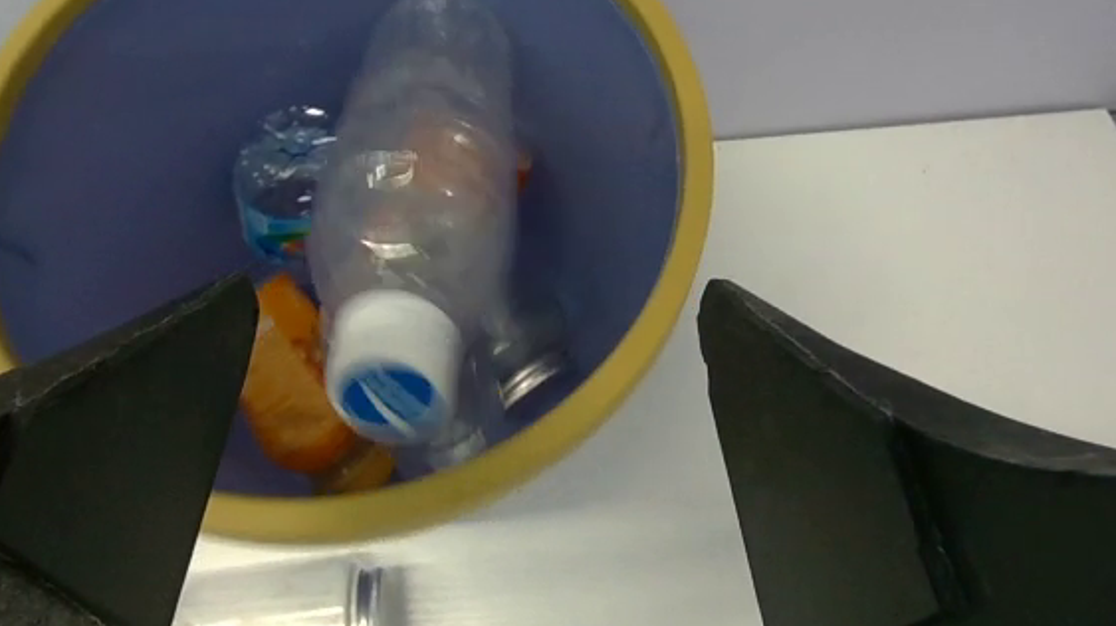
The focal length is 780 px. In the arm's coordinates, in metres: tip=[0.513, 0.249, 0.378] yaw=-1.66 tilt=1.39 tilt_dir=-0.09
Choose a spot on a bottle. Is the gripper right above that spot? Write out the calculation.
Bottle: pixel (280, 163)
Going straight down, the gripper lands at: (522, 529)
Offset right in the picture: about -0.113 m
Offset up in the picture: about 0.149 m
Picture right, in the arm's axes = (cos(yaw), sin(yaw)) = (cos(-1.66), sin(-1.66)) = (-0.089, -0.996)
Picture up, in the arm's axes = (-sin(yaw), cos(yaw)) = (0.996, -0.089)
Move = offset right * picture right + offset up * picture up = -0.113 * (-0.089, -0.996) + 0.149 * (0.996, -0.089) = (0.158, 0.099) m
Goal = tip + move = (0.513, 0.249) + (0.158, 0.099) = (0.671, 0.348) m
Length of the move = sqrt(0.158^2 + 0.099^2) = 0.186 m
Lined up (within 0.02 m)? 0.186 >= 0.02, so no
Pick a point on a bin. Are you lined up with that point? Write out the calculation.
Bin: pixel (232, 10)
Going straight down, the gripper lands at: (522, 529)
Offset right in the picture: about -0.113 m
Offset up in the picture: about 0.173 m
Picture right, in the arm's axes = (cos(yaw), sin(yaw)) = (cos(-1.66), sin(-1.66)) = (-0.089, -0.996)
Picture up, in the arm's axes = (-sin(yaw), cos(yaw)) = (0.996, -0.089)
Move = offset right * picture right + offset up * picture up = -0.113 * (-0.089, -0.996) + 0.173 * (0.996, -0.089) = (0.182, 0.097) m
Goal = tip + move = (0.513, 0.249) + (0.182, 0.097) = (0.695, 0.346) m
Length of the move = sqrt(0.182^2 + 0.097^2) = 0.206 m
Lined up (within 0.02 m)? 0.206 >= 0.02, so no
